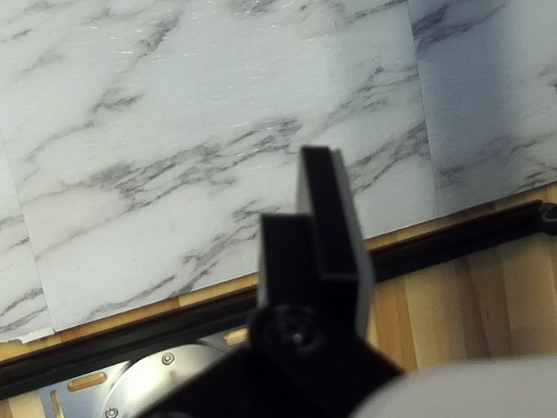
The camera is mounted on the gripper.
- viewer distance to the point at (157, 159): 57.7 cm.
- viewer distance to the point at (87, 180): 56.3 cm.
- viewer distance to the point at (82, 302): 58.1 cm.
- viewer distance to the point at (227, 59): 57.9 cm.
